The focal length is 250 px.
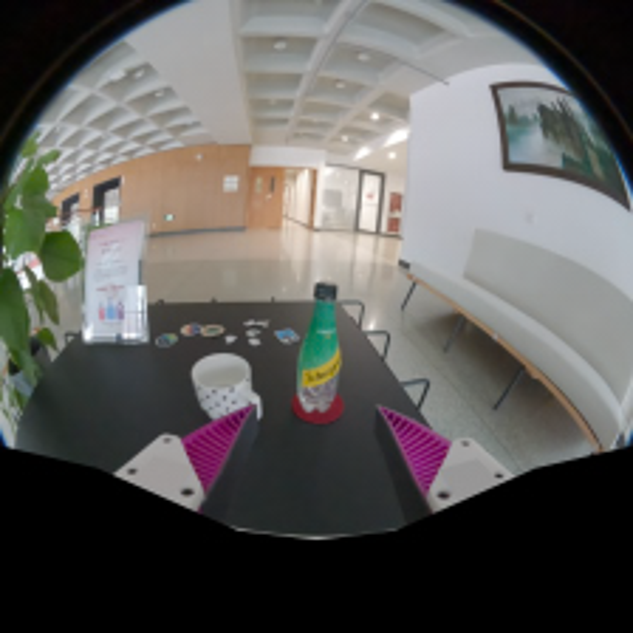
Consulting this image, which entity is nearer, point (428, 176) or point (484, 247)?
point (484, 247)

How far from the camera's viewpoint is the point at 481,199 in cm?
178.2

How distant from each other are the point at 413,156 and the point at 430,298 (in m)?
2.17

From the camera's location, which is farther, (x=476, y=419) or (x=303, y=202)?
(x=303, y=202)

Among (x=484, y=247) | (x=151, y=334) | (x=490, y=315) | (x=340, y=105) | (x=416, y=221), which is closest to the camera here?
(x=151, y=334)

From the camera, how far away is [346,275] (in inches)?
114.72

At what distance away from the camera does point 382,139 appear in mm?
4732

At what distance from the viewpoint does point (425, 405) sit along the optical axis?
913mm

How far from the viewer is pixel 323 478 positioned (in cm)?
27.6

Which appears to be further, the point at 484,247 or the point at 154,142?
the point at 154,142

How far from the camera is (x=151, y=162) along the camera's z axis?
5204 mm

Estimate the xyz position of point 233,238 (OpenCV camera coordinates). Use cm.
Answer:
(-197.8, -182.0, 542.1)

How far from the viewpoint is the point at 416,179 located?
2.88 m

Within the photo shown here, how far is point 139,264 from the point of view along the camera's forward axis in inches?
19.28

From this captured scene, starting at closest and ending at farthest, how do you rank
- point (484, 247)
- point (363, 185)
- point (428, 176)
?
1. point (484, 247)
2. point (428, 176)
3. point (363, 185)

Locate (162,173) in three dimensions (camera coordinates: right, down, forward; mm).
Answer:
(-4769, -4386, 5508)

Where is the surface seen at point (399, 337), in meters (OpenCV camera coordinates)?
(0.528, 0.139, 1.511)

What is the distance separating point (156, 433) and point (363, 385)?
390 mm

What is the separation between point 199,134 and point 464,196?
6.38m

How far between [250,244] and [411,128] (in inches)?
146.81

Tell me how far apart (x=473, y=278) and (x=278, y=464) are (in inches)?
84.16

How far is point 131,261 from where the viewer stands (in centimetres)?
48.1

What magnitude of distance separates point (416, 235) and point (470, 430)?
2.90m
